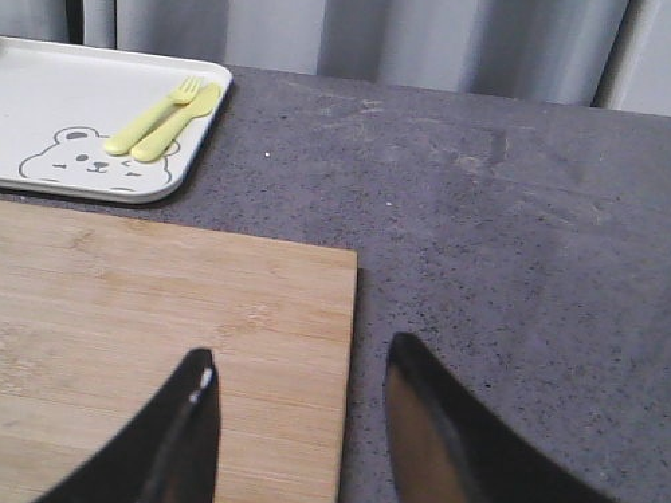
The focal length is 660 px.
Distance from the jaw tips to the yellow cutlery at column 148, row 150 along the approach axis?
Around 16.3 inches
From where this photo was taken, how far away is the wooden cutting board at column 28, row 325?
Around 13.8 inches
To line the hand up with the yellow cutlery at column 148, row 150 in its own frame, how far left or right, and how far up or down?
4.9 inches left / 2.8 inches down
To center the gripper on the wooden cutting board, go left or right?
Left
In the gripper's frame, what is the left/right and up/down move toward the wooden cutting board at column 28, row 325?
5.7 inches left / 4.3 inches down
